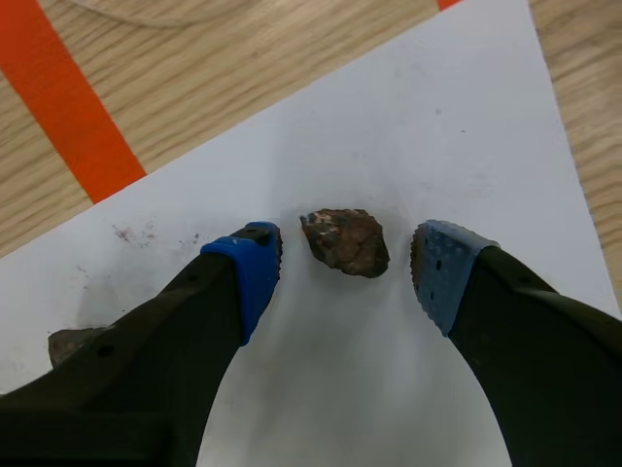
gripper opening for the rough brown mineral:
0.02 metres
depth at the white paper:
0.11 metres
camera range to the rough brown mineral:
0.10 metres
